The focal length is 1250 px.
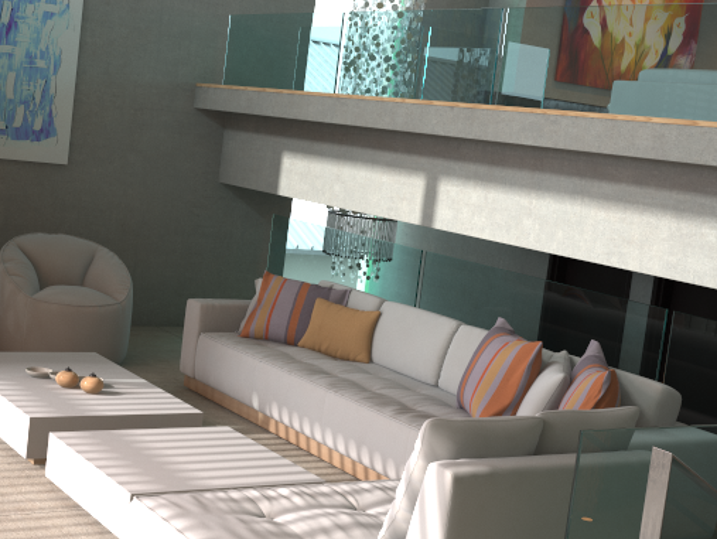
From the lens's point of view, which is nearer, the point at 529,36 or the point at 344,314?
the point at 529,36

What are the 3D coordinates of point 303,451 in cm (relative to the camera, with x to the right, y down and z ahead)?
(-30, 98, 672)

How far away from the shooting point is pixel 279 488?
15.0 feet

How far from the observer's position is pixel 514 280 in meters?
7.90

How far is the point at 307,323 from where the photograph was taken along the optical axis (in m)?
7.58

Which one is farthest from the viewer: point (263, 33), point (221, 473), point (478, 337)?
point (263, 33)

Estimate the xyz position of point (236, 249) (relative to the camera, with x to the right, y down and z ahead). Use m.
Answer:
(-1.01, -0.16, 10.34)

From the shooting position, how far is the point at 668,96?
6.13 m

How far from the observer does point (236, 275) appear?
1038 centimetres

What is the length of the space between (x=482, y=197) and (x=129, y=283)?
2561mm

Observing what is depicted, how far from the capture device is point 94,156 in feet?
31.2

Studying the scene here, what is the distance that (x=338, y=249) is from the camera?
9568mm

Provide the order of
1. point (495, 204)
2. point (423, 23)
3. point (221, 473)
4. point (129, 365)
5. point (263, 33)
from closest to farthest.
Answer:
point (221, 473), point (495, 204), point (423, 23), point (129, 365), point (263, 33)

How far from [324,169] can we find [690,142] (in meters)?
3.57

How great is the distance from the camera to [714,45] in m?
5.91

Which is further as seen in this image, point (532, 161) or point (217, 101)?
point (217, 101)

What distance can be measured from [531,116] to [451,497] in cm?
325

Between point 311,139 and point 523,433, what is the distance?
16.9 ft

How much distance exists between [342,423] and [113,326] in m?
2.40

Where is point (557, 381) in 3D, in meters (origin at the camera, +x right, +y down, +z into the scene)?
(0.90, 0.50, 5.66)

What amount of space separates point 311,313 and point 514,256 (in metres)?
2.55

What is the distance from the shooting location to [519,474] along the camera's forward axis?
13.0ft

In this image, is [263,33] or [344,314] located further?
[263,33]
